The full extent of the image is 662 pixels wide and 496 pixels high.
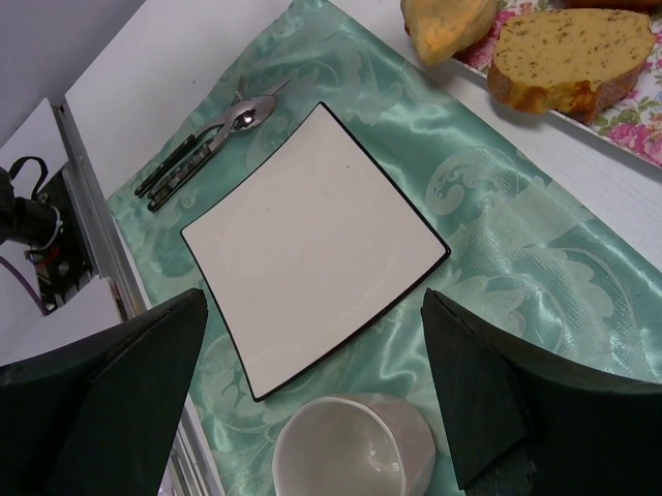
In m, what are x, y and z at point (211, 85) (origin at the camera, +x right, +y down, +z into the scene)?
(-0.160, -0.225, 0.537)

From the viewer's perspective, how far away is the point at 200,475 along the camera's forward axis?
38.7 cm

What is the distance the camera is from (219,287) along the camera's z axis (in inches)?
16.56

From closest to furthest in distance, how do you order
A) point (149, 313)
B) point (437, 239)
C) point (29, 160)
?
1. point (149, 313)
2. point (437, 239)
3. point (29, 160)

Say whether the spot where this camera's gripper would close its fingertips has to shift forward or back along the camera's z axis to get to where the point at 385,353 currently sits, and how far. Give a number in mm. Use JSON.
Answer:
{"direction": "forward", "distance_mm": 184}

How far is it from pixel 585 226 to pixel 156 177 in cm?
48.3

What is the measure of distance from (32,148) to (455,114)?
0.722 metres

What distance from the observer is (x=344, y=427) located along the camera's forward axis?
10.68 inches

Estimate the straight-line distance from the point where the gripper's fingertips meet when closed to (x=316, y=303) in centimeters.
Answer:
22.0

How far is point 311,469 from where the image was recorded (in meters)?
0.252

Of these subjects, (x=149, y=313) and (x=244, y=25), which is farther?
(x=244, y=25)

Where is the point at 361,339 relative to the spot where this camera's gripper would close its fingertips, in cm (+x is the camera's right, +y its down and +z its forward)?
(3.2, 5.6, 19.4)

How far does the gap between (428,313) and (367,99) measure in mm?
322

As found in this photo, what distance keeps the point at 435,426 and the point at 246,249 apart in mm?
243

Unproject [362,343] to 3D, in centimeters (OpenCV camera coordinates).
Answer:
(2.6, 7.6, 34.3)

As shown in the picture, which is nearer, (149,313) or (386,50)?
(149,313)

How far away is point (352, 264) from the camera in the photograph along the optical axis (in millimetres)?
363

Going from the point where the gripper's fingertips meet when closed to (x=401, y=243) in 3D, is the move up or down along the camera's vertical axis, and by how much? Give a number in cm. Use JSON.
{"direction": "up", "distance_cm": 2.6}

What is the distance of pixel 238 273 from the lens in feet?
1.365

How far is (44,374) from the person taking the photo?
6.9 cm

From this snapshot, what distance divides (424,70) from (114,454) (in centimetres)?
40.8

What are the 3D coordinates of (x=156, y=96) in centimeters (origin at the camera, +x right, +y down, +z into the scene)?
(-25.5, -23.0, 58.7)

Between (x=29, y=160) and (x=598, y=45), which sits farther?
(x=29, y=160)

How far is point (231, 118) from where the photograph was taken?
1.622 feet

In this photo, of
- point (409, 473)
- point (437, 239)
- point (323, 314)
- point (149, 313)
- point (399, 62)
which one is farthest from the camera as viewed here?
point (399, 62)

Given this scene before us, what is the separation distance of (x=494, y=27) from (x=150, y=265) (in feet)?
1.479

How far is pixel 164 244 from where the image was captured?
0.491 m
